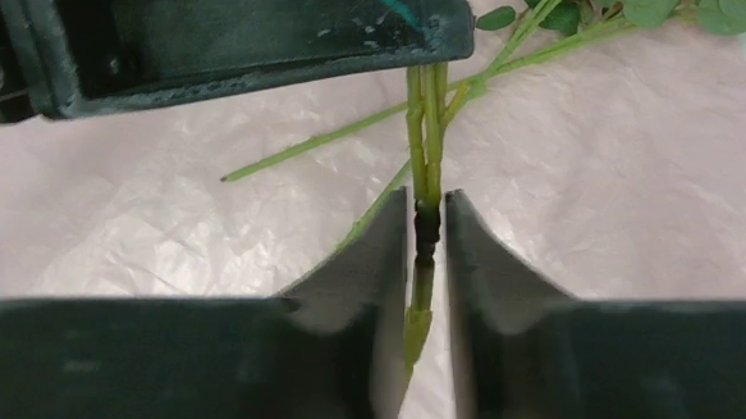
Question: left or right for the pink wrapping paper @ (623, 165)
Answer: Right

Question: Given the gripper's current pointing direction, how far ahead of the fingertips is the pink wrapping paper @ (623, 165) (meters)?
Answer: 0.149 m

